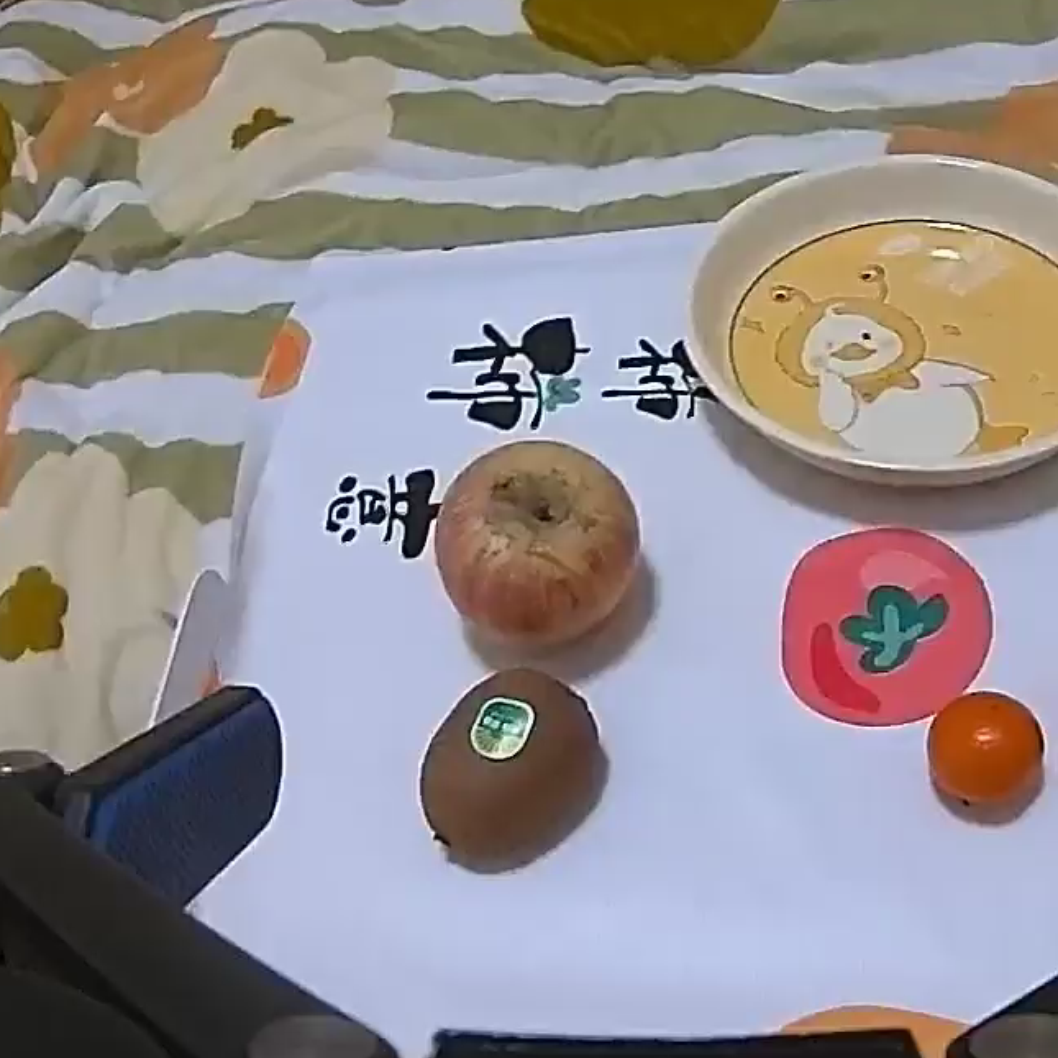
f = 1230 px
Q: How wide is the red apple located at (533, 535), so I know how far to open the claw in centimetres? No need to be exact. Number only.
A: 7
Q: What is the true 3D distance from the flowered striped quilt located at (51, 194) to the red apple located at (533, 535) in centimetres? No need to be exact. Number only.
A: 86
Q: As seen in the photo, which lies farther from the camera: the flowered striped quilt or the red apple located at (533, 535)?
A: flowered striped quilt
